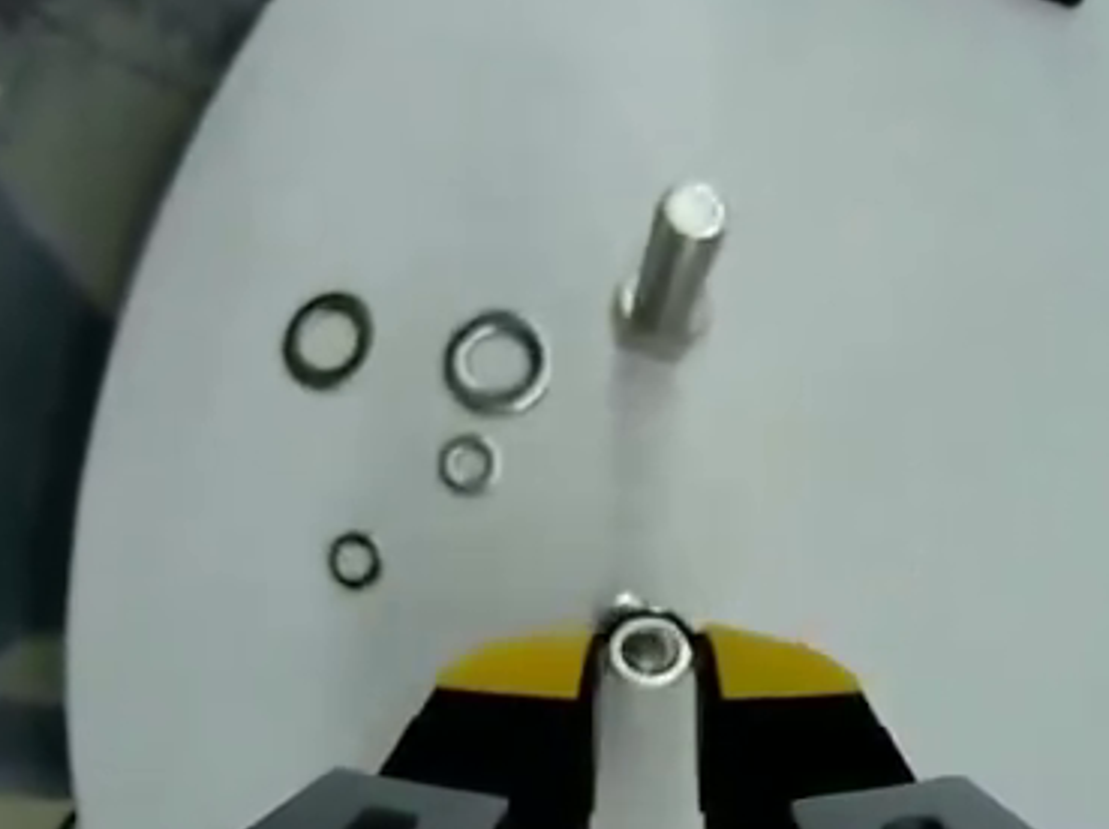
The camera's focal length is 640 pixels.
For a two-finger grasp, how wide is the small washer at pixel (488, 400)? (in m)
0.034 meters
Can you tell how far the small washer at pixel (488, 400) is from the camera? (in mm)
202 millimeters
